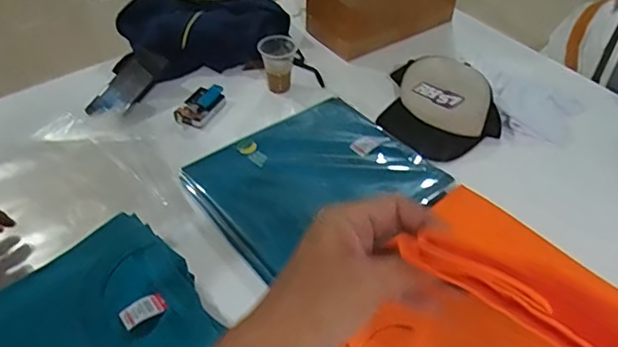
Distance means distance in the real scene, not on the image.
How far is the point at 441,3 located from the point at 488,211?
0.541 meters

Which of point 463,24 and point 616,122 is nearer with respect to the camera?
point 616,122

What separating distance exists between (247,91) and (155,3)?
24.7 centimetres

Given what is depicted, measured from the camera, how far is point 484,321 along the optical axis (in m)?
0.642

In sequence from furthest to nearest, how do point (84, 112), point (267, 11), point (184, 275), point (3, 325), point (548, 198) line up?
point (267, 11)
point (84, 112)
point (548, 198)
point (184, 275)
point (3, 325)

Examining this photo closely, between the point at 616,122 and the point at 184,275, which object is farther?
the point at 616,122

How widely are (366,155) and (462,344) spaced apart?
0.358 metres

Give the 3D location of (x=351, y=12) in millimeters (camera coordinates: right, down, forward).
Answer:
(82, -309, 1067)

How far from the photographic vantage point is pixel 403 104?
0.995m

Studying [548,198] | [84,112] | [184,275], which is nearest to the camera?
[184,275]

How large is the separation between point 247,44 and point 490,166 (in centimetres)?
51.3

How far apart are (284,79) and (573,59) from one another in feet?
5.681

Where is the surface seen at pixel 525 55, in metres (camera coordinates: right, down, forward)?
(0.411, -0.224, 1.058)

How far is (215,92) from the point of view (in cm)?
101.0

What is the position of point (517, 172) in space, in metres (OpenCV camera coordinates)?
(0.344, -0.002, 0.915)

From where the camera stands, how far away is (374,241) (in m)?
0.338

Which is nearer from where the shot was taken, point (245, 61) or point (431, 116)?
point (431, 116)

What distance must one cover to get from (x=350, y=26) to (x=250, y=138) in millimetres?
329

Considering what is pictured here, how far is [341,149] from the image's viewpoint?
91.5 cm

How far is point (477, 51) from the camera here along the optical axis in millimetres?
1083

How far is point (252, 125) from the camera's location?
39.92 inches

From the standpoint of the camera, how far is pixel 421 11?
114.5 centimetres

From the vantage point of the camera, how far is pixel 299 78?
41.50 inches
